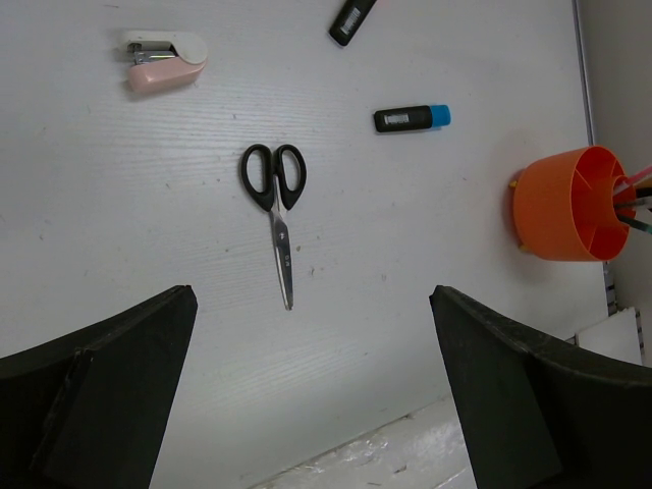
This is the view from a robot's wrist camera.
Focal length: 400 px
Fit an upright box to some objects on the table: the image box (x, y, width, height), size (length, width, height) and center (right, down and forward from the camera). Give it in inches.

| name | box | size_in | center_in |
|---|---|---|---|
| pink white stapler | [120, 31, 88, 63] | [2.4, 1.8, 1.0] | [-5.1, -5.7, 12.8] |
| black highlighter | [374, 105, 77, 28] | [4.1, 1.0, 0.7] | [3.9, -5.7, 18.1] |

